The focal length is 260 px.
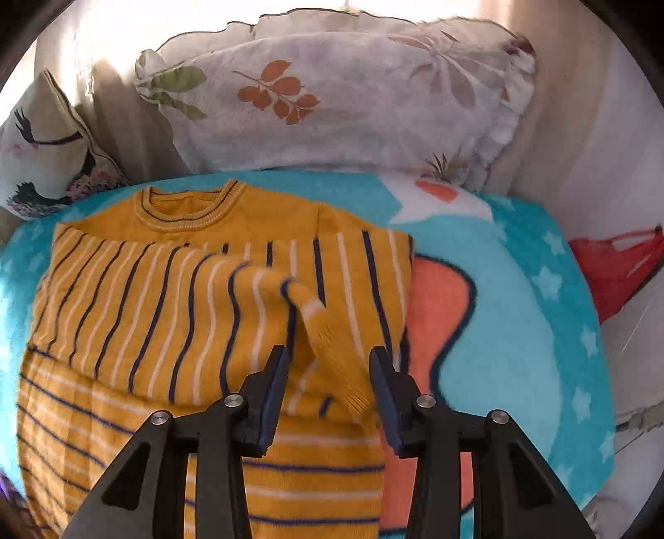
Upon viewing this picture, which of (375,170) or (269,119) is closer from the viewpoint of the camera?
(269,119)

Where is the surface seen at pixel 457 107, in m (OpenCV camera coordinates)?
(0.149, -0.204, 0.213)

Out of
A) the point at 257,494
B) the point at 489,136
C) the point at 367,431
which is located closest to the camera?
the point at 257,494

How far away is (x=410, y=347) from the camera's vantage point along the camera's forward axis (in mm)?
191

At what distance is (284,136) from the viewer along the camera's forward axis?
252mm

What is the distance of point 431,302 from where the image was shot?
0.213 metres

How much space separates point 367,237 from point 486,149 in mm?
257

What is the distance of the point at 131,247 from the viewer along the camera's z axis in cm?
20.1

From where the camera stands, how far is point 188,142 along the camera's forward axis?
258 mm

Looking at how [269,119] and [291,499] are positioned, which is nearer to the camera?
[291,499]

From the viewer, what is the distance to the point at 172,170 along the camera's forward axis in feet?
1.042

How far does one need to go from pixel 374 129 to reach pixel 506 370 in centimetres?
28.1

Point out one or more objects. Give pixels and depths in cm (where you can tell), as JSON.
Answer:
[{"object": "leaf-print pillow", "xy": [332, 103], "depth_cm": 21.6}, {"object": "turquoise star blanket", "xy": [518, 332], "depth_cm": 19.7}, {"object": "bird-print cushion", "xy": [46, 157]}]

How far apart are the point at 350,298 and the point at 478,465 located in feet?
0.458

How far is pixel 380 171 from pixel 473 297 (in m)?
0.195

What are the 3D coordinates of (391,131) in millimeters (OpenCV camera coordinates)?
(71, -174, 247)

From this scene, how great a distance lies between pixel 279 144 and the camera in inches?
10.37

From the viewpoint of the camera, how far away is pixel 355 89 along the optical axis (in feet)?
0.662
